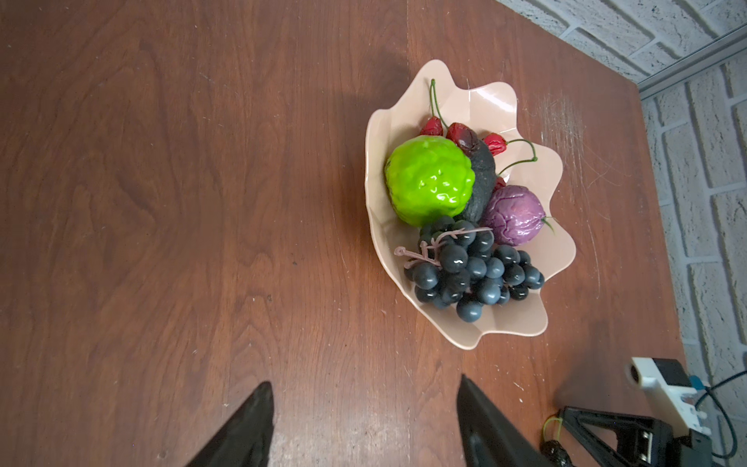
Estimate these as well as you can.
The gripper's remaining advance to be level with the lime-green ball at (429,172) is 6.4in.
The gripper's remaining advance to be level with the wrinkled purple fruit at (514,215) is 7.2in.
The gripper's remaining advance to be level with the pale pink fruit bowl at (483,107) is 10.8in.
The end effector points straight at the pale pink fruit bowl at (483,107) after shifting 5.5in right and 3.2in up.
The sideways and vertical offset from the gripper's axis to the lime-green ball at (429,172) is 2.2in right and 1.4in up.
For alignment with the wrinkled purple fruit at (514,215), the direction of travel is right.
